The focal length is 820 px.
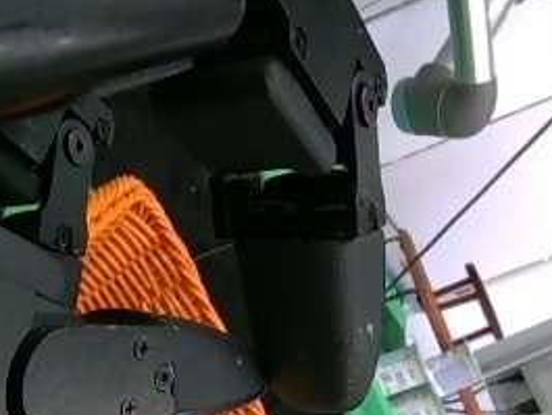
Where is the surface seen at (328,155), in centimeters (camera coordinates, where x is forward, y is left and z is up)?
(14.2, -0.9, 0.9)

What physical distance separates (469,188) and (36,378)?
1.897 m

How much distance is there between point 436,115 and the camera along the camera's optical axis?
1512mm

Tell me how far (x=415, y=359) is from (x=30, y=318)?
94.4 centimetres

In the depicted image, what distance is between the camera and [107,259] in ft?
1.391

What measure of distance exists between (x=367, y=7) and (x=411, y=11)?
0.095 metres

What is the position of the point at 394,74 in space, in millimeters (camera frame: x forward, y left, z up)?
(1856, -263, 294)

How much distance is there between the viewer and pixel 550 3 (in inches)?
71.05

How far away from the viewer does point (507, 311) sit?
6.563 ft

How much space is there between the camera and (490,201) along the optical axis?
192.7 cm

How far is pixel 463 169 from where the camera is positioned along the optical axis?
1.930 metres

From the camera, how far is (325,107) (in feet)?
0.450

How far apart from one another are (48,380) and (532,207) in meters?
1.919

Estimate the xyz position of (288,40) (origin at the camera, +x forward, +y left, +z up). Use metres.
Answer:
(0.126, -0.002, 0.025)

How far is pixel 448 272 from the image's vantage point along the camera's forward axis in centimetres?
198.1

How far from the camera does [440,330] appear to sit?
3.566ft
